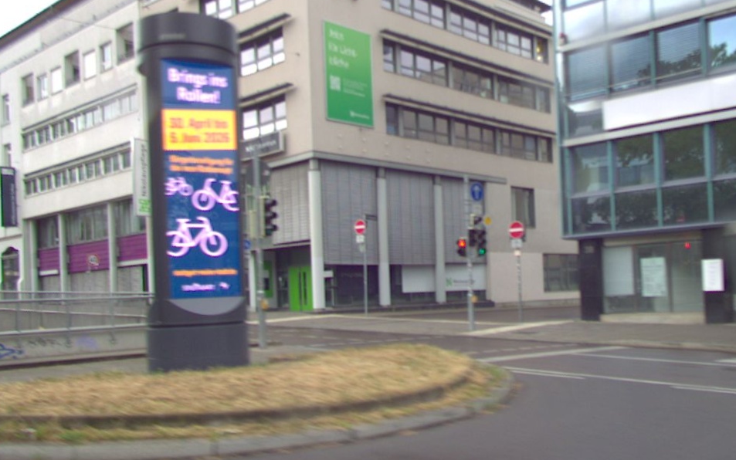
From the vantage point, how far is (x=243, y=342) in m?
11.0

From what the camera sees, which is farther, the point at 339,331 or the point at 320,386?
the point at 339,331

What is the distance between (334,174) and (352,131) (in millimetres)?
2182

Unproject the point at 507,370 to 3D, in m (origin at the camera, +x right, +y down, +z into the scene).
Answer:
(2.41, 2.36, 13.02)

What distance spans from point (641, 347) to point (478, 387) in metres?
9.74

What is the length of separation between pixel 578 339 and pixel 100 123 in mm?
34919

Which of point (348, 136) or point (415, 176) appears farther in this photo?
point (415, 176)

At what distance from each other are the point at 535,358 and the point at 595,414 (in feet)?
22.3

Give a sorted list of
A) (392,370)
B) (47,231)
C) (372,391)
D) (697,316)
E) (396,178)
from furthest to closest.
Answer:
(47,231)
(396,178)
(697,316)
(392,370)
(372,391)

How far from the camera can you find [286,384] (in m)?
8.98

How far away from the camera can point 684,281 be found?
2789cm

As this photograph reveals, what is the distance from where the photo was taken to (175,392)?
8508mm

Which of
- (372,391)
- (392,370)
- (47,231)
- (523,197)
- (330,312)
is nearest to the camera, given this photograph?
(372,391)

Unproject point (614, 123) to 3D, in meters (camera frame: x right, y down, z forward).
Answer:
(7.83, -3.26, 24.28)

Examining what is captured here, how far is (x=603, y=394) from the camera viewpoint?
34.2 feet

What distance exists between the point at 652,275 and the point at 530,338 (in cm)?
525

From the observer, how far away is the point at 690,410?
880cm

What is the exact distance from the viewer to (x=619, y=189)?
2431cm

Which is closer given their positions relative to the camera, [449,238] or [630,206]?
[630,206]

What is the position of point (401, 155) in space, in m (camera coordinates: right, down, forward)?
(1.69, -3.52, 38.02)

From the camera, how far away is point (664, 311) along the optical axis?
28.4m

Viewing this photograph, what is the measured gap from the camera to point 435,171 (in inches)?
1559

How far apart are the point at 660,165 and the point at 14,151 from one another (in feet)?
152
